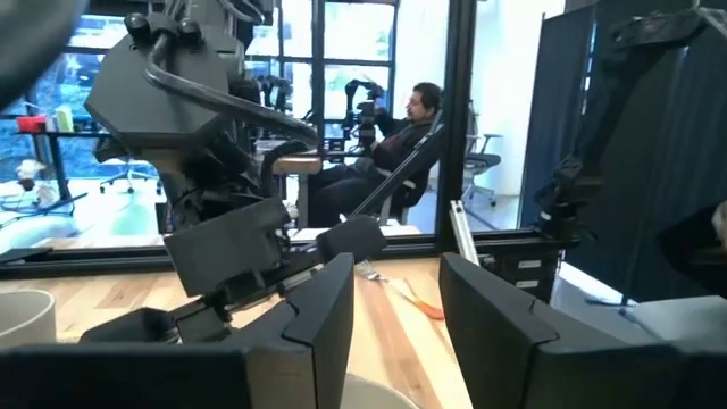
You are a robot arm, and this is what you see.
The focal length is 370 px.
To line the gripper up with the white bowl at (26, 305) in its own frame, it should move 12 in to the left and 5 in down.
